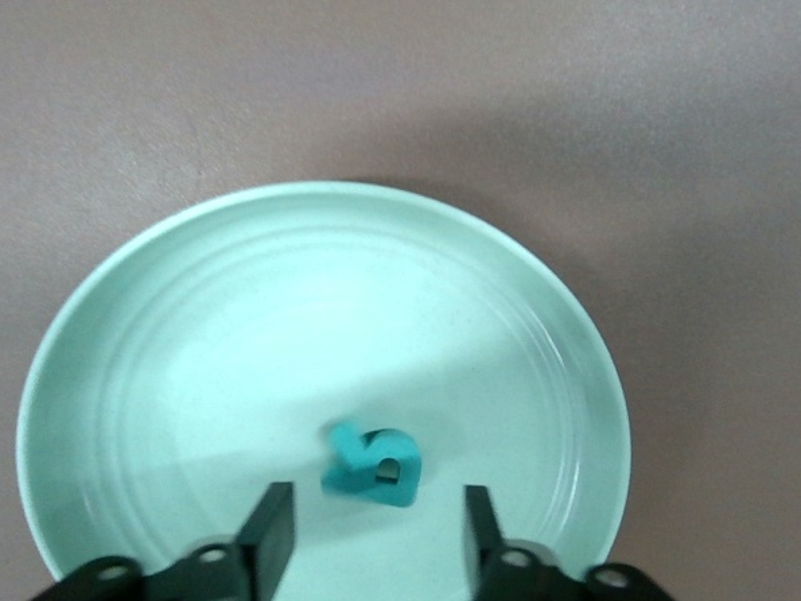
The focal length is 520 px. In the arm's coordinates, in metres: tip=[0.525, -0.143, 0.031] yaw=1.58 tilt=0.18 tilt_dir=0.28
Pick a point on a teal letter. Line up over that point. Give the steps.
Teal letter: at (370, 465)
Spot straight below the gripper: (378, 485)
Gap right in the image ≈ -0.002 m
Gap up in the image ≈ 0.008 m
Image right, in the arm's axes = (cos(yaw), sin(yaw)) = (cos(1.58), sin(1.58)) = (-0.009, 1.000)
Image up, in the arm's axes = (-sin(yaw), cos(yaw)) = (-1.000, -0.009)
Move = gap right × image right + gap up × image up = -0.002 × (-0.009, 1.000) + 0.008 × (-1.000, -0.009) = (-0.008, -0.002) m
New position = tip + move = (0.525, -0.143) + (-0.008, -0.002) = (0.517, -0.145) m
Length of the move = √((-0.008)² + (-0.002)²) = 0.008 m
Lined up to begin with (within 0.02 m)? 0.008 < 0.02, so yes
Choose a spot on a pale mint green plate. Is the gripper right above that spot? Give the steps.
Pale mint green plate: at (178, 351)
Spot straight below the gripper: (378, 485)
Gap right in the image ≈ -0.068 m
Gap up in the image ≈ 0.050 m
Image right, in the arm's axes = (cos(yaw), sin(yaw)) = (cos(1.58), sin(1.58)) = (-0.009, 1.000)
Image up, in the arm's axes = (-sin(yaw), cos(yaw)) = (-1.000, -0.009)
Move = gap right × image right + gap up × image up = -0.068 × (-0.009, 1.000) + 0.050 × (-1.000, -0.009) = (-0.049, -0.068) m
New position = tip + move = (0.525, -0.143) + (-0.049, -0.068) = (0.476, -0.211) m
Length of the move = √((-0.049)² + (-0.068)²) = 0.084 m
Lined up (within 0.02 m)? 0.084 ≥ 0.02, so no
